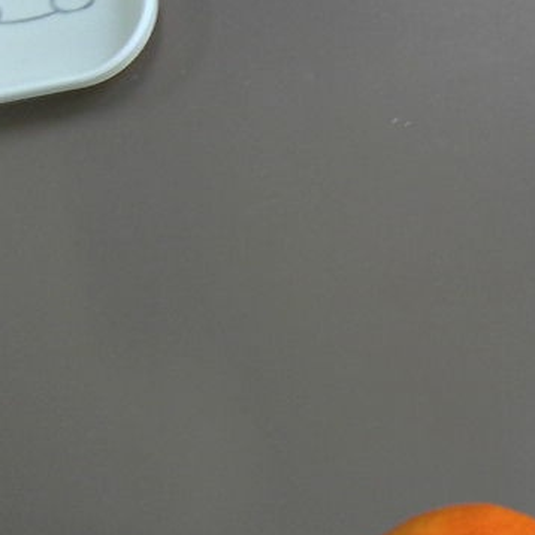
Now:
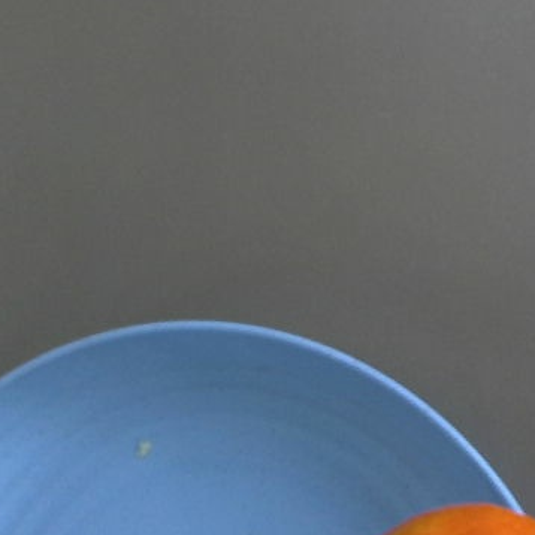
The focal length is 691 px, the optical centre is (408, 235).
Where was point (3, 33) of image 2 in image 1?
out of view
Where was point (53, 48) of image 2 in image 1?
out of view
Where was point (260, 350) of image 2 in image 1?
out of view
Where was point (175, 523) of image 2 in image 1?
out of view
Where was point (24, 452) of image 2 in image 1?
out of view
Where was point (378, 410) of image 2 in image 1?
out of view
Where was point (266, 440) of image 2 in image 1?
out of view
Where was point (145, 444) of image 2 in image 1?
out of view
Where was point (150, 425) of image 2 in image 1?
out of view
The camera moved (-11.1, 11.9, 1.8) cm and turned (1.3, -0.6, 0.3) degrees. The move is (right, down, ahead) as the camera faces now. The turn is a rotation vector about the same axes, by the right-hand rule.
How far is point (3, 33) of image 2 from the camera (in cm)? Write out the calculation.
Same point in image 1: out of view, so can't triangulate
Depth by eye ≈ 26.3 cm
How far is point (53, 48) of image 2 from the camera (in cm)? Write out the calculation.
Same point in image 1: out of view, so can't triangulate
Depth by eye ≈ 26.0 cm
